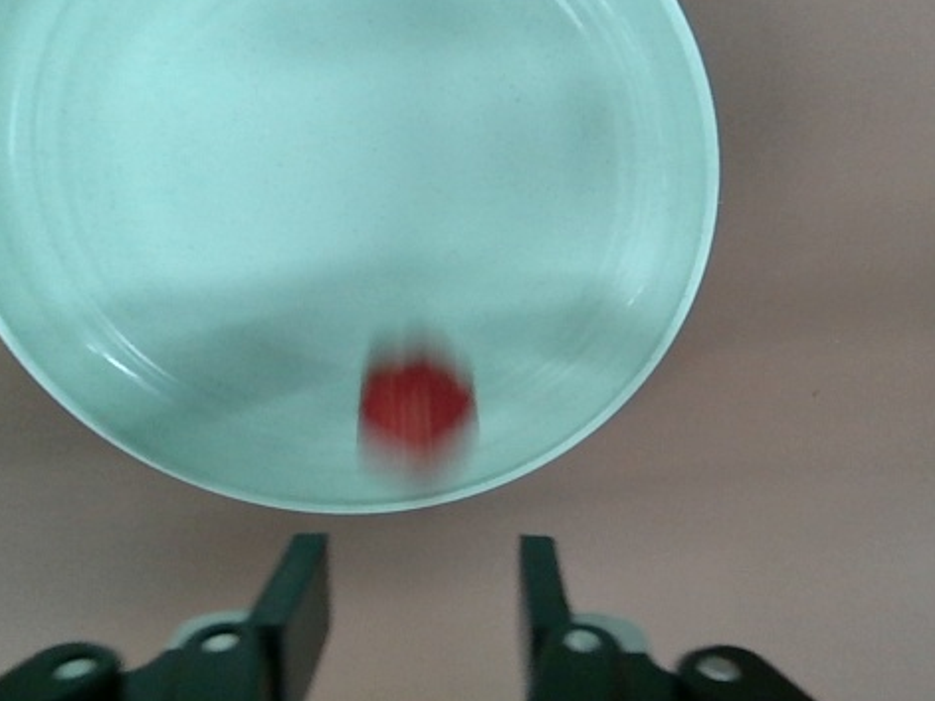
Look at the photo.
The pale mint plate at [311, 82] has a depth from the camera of 20.2 cm.
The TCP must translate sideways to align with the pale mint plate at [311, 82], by 3.1 cm to the left.
